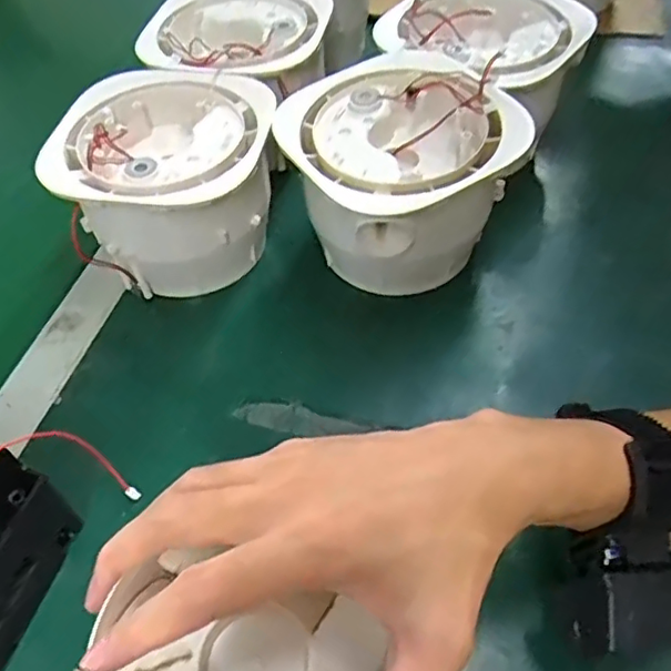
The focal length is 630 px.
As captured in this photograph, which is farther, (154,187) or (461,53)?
(461,53)

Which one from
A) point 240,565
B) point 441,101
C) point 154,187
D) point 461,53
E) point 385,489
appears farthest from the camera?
point 461,53

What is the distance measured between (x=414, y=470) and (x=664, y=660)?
0.539 feet

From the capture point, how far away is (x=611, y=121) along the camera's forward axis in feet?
1.900

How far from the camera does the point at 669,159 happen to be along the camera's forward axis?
65.9 centimetres

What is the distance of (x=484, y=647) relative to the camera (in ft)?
0.970

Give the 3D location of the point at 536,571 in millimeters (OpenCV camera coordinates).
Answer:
(96, 113, 303)

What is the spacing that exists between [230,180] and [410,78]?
160mm

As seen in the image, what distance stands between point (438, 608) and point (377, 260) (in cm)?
24.6

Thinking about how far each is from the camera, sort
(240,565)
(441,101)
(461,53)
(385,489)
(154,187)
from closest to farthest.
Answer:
(240,565) < (385,489) < (154,187) < (441,101) < (461,53)

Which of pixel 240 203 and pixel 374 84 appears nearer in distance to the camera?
pixel 240 203

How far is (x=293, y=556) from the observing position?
203mm

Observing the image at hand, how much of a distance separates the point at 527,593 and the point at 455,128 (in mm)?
292

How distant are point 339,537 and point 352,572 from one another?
12 millimetres

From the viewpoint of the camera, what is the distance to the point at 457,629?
0.201 meters

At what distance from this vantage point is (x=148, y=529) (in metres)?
0.224

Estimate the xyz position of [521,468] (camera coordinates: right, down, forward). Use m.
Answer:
(0.070, 0.050, 0.240)

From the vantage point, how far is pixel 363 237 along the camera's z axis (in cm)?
38.8

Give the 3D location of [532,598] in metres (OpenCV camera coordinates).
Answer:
(0.094, 0.125, 0.301)

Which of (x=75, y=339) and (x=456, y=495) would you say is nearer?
(x=456, y=495)

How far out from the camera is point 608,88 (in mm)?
588

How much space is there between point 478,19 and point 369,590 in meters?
0.474

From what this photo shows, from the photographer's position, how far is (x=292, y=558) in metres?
0.202
